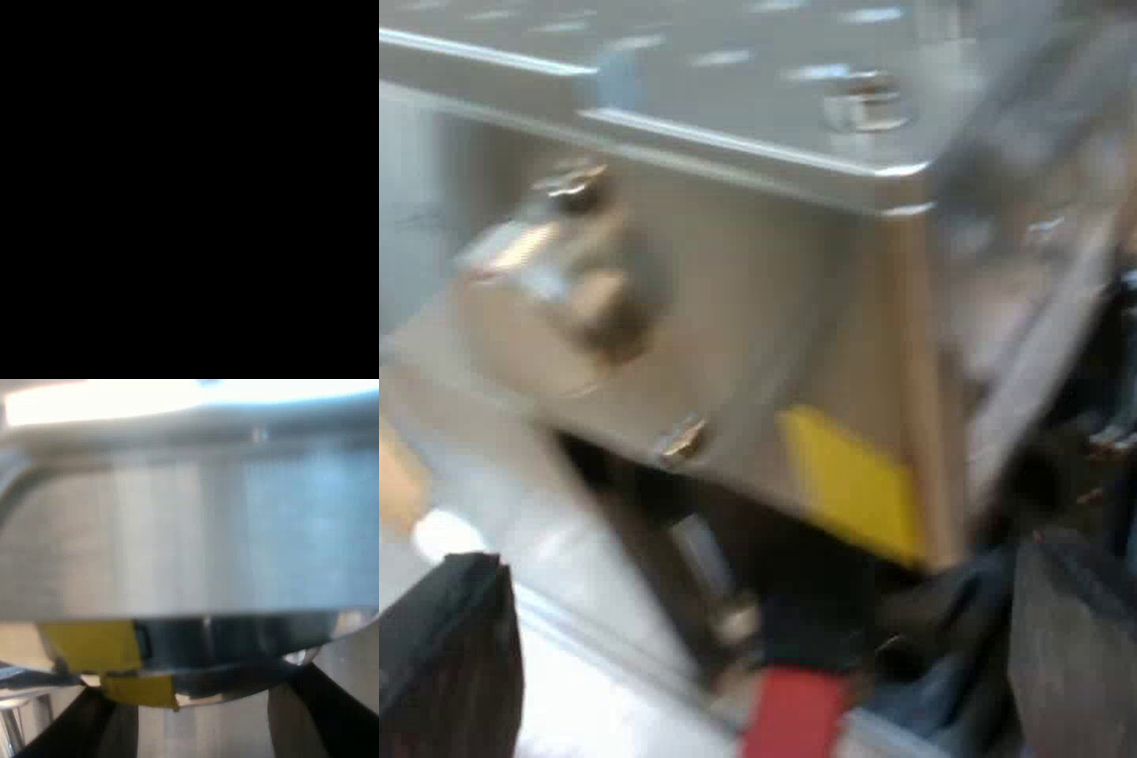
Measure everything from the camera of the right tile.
What is the direct line distance between the surface at (1071, 312) and the espresso machine located at (739, 301)? Round it.
Answer:
roughly 0.09 meters
What's the camera depth reading for the surface at (820, 376)? Round it.
Answer:
Depth: 0.17 meters.
How far into the scene is the espresso machine located at (739, 301), counting from the camera? Round it.
Answer:
0.17 meters.
Please report the distance between the lens and the surface at (1071, 312). Round it.
Answer:
I'd estimate 0.22 meters.
Which is nearer to us in this shot, the surface at (860, 235) or the surface at (736, 711)?
Answer:
I'd say the surface at (860, 235).
Which is nearest the camera out of the surface at (717, 674) and the surface at (431, 138)?
Answer:
That would be the surface at (431, 138).
Give the 3D distance separating the surface at (736, 711) and the surface at (453, 54). Round it.
Answer:
0.27 meters or so.
